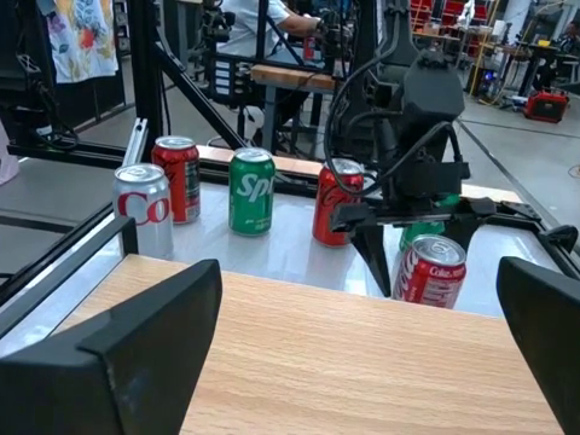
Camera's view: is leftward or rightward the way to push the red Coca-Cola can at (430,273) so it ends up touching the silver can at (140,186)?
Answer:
Leftward
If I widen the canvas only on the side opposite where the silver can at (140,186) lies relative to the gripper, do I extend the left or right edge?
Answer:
Right
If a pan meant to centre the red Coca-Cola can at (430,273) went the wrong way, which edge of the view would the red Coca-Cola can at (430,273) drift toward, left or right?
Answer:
Right
